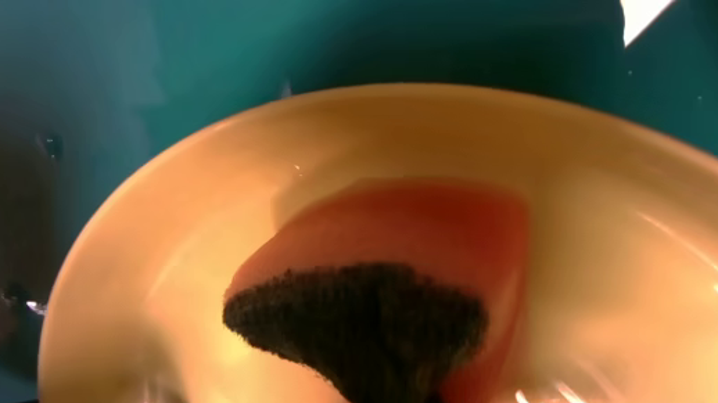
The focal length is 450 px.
For the log: distance between the dark sponge near (362, 320) and the top plate near (675, 373)?
A: 1.5 inches
B: 4.3 inches
C: 2.6 inches
C: 2.6 inches
Give the true size of the dark sponge near (362, 320) along its longest axis.
A: 0.9 inches
B: 1.5 inches
C: 0.6 inches
B: 1.5 inches
Give the depth of the top plate relative to the camera.
A: 2.0 inches
B: 1.1 inches
C: 6.6 inches
D: 3.6 inches
D: 3.6 inches
Depth reading at the dark sponge near (362, 320)?
A: 0.8 inches
B: 3.2 inches
C: 0.4 inches
D: 1.6 inches
B: 3.2 inches
